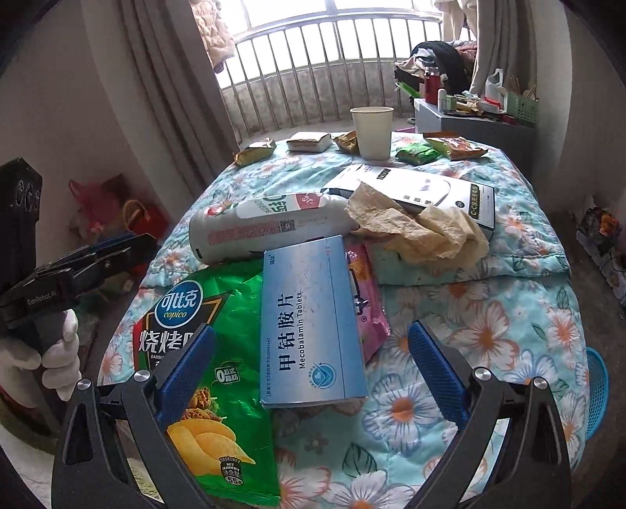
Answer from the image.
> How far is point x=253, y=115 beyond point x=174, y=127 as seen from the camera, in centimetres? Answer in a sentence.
My estimate is 98.1 cm.
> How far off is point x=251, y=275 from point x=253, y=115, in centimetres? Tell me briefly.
Roughly 234.9 cm in a straight line.
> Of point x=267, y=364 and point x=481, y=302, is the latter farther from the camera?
Yep.
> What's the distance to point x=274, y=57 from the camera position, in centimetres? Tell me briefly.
Maybe 154.8 cm.
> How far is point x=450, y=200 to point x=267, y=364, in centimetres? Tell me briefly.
Roughly 23.9 cm in a straight line.
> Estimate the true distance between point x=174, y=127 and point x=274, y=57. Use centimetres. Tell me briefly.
Just about 123.4 cm.
